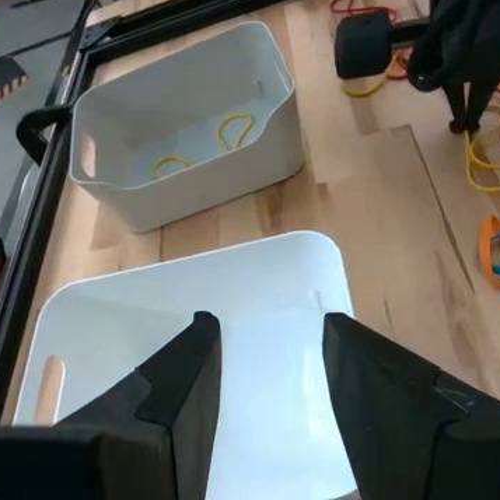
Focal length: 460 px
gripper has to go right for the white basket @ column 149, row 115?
No.
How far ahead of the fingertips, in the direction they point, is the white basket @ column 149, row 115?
0.390 m.
